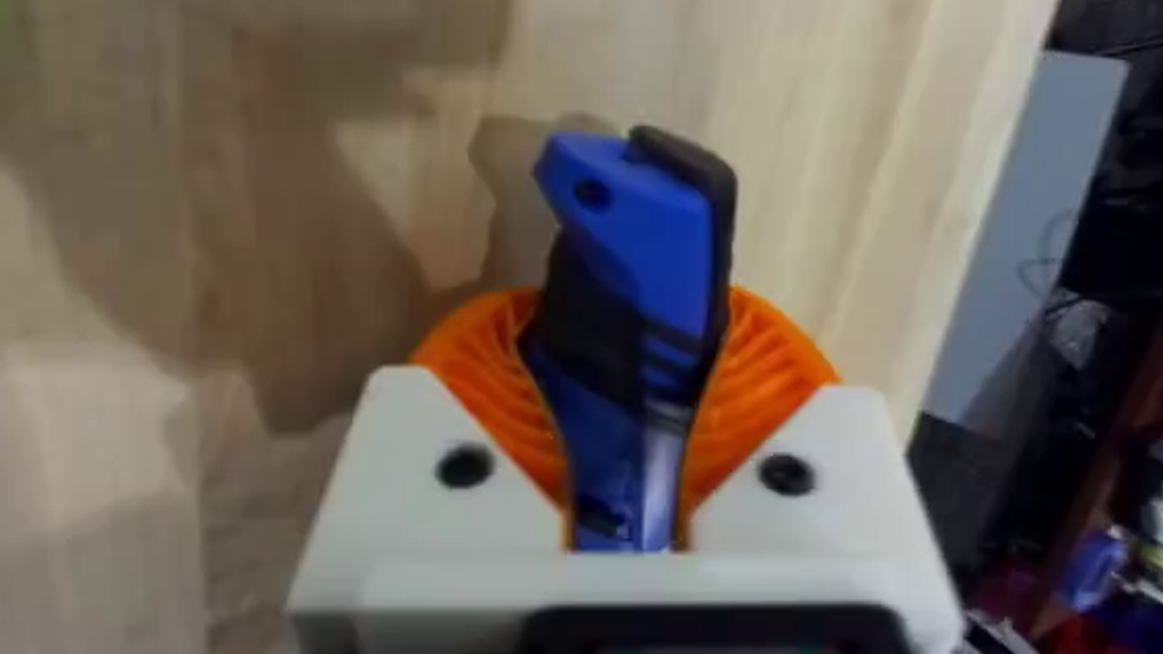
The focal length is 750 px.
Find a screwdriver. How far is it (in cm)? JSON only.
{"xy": [625, 304], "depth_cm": 16.7}
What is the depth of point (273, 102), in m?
0.157
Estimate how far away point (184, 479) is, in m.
0.173
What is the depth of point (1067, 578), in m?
1.091
